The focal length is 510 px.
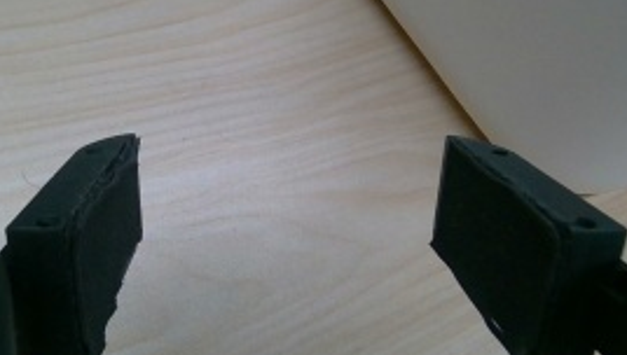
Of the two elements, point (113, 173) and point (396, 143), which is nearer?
point (113, 173)

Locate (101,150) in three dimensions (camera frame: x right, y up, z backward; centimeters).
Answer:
(-3.8, 0.5, -8.8)

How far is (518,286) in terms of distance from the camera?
0.081 m

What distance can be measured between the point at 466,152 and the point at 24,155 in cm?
14.3

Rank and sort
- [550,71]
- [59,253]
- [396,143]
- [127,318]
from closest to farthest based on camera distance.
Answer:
[59,253]
[127,318]
[550,71]
[396,143]

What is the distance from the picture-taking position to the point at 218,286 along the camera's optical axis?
0.158 m

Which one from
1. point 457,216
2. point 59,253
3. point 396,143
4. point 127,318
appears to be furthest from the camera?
point 396,143

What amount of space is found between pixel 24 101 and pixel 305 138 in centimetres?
10.5

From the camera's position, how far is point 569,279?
0.074 m

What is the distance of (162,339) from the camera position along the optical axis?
14.6 centimetres

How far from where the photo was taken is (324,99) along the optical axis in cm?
20.7

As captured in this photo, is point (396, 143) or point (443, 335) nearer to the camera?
point (443, 335)

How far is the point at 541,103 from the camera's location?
17.7 centimetres

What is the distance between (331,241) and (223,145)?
5.2 centimetres

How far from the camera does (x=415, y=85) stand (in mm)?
223

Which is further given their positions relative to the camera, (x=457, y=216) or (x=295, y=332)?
(x=295, y=332)

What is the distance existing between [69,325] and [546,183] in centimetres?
7.5

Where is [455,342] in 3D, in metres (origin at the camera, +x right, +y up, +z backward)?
(0.043, -0.051, -0.168)

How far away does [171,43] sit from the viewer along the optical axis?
0.203 metres

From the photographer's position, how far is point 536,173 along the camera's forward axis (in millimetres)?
89

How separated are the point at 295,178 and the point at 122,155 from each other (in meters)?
0.101

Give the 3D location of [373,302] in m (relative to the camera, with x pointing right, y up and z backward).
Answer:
(0.018, -0.040, -0.168)
